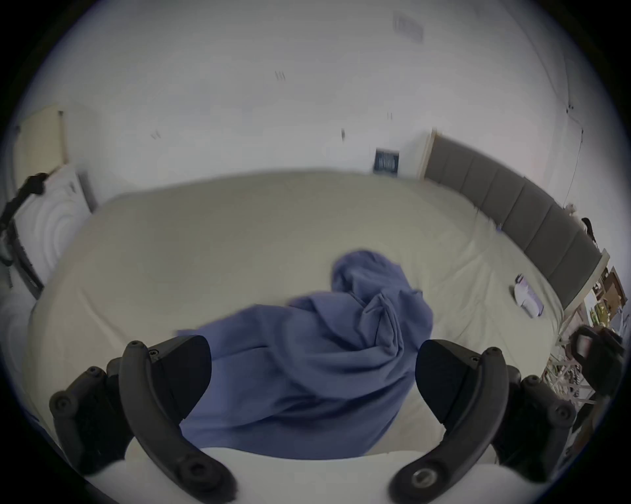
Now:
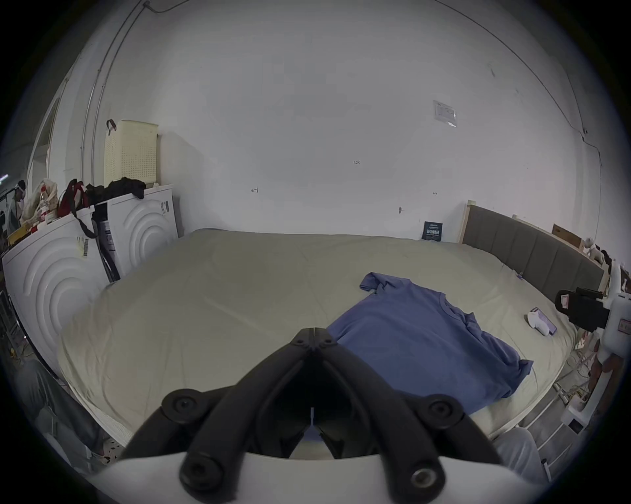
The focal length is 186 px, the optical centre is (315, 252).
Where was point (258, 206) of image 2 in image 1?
[162, 154]
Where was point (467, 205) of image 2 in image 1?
[431, 134]
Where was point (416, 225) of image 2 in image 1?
[365, 153]
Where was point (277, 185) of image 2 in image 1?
[180, 123]
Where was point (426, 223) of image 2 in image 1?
[378, 152]
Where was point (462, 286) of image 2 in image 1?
[427, 239]
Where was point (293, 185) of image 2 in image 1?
[199, 118]
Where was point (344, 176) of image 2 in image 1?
[264, 95]
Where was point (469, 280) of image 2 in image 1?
[437, 229]
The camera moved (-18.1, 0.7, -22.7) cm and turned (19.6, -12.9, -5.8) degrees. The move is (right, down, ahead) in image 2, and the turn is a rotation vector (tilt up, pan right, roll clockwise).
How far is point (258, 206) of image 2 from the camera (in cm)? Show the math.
Same point in image 1: (162, 154)
Lens distortion: too large to triangulate
Estimated depth ≈ 116.1 cm
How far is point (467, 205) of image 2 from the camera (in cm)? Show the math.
Same point in image 1: (431, 134)
Lens distortion: too large to triangulate
Estimated depth ≈ 109.9 cm
